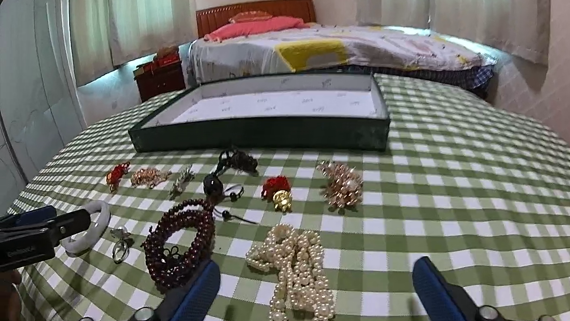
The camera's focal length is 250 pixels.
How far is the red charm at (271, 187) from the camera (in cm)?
19.2
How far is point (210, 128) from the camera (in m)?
0.242
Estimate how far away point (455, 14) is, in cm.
109.4
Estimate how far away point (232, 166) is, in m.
0.226
